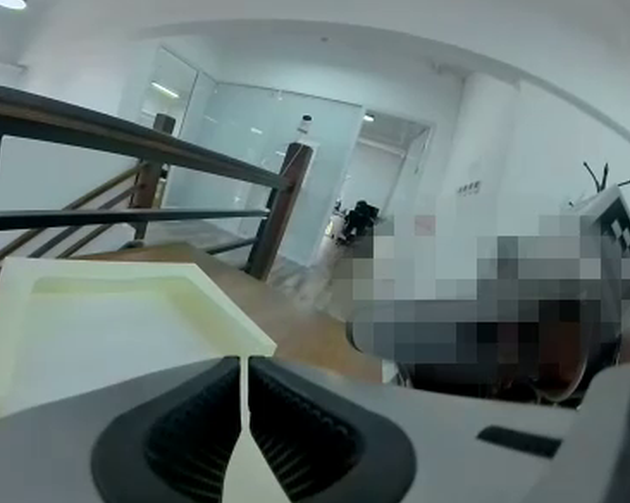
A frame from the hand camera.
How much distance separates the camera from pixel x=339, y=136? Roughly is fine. Pixel x=339, y=136 sits about 3.6 m away.
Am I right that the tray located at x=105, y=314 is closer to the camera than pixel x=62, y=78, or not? Yes
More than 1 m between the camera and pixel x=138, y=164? Yes
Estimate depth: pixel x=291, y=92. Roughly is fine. 3.5 m, roughly.
